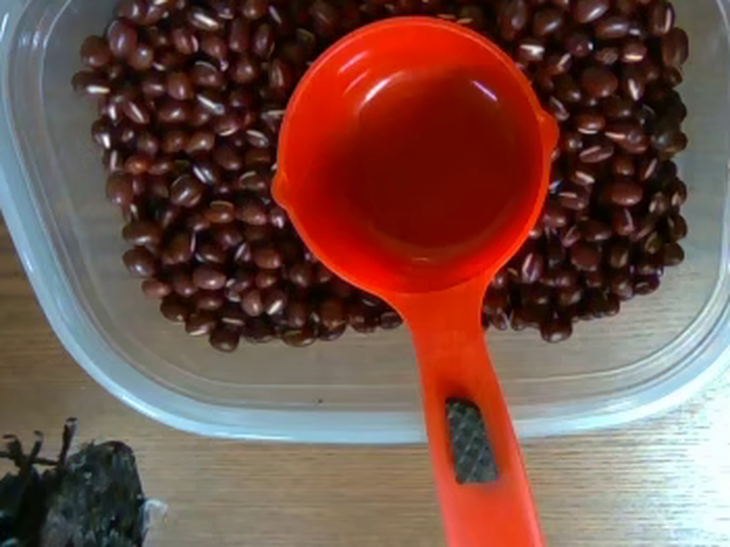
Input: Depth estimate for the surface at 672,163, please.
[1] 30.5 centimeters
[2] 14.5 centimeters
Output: 2
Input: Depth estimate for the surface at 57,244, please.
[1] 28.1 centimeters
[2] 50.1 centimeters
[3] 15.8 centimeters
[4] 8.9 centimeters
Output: 3
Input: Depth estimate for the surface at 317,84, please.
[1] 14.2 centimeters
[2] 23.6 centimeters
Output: 1
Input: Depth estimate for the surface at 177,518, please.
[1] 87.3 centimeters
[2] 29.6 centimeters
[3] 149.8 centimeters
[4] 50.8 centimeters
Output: 2
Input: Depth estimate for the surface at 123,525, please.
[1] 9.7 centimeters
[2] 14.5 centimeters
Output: 1
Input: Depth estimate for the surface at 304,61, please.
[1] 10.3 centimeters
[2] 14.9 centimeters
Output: 2
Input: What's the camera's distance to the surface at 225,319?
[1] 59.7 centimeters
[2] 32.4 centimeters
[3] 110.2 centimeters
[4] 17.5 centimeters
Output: 4
